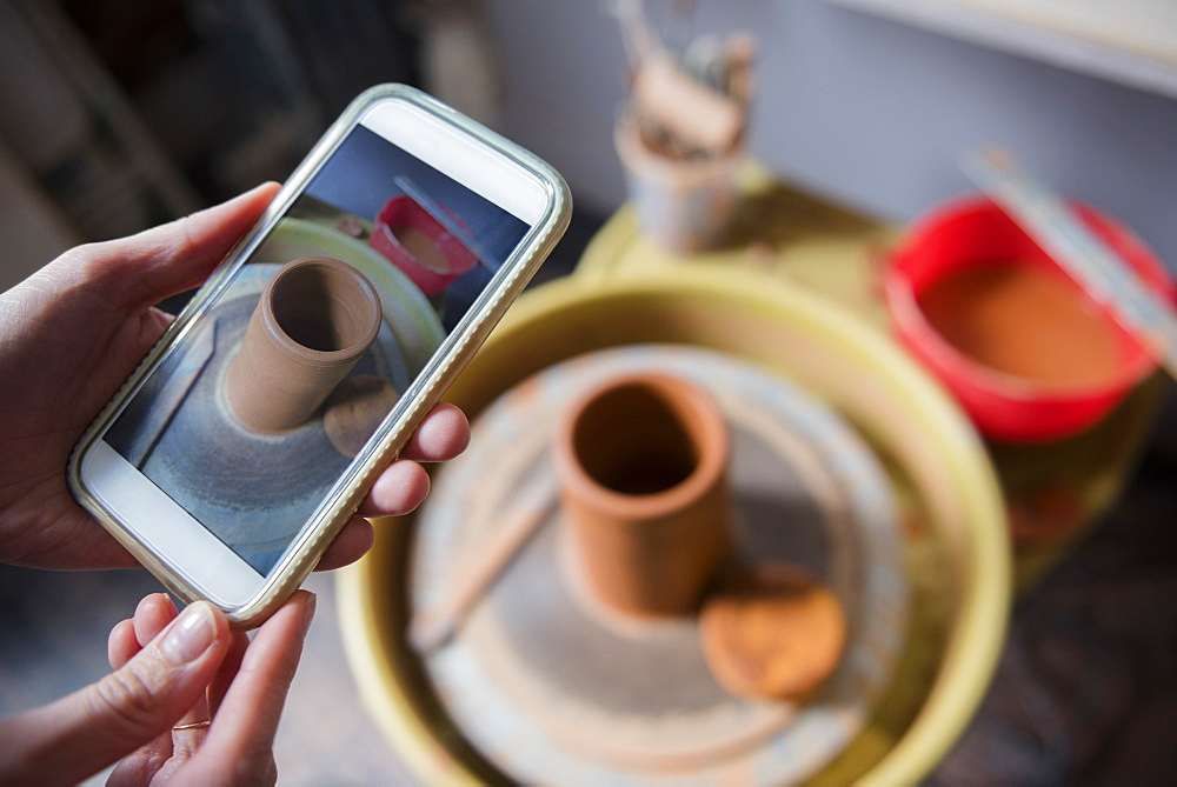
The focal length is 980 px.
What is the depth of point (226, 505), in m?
0.23
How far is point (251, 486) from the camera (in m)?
0.23
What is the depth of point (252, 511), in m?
0.23
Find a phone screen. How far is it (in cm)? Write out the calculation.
Location: (414, 319)
Edge pixels: (181, 506), (450, 178)
Size in pixels = √((450 − 181)² + (506 − 178)²) = 424 px
Actual size ≈ 10.1 cm
Distance = focal length × actual size ÷ size in pixels = 980 × 10.1 ÷ 424 = 23.3 cm
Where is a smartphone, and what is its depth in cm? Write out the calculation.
Location: (318, 348)
Edge pixels: (148, 565), (492, 132)
Size in pixels = √((492 − 148)² + (565 − 132)²) = 553 px
Actual size ≈ 13.1 cm
Distance = focal length × actual size ÷ size in pixels = 980 × 13.1 ÷ 553 = 23.2 cm
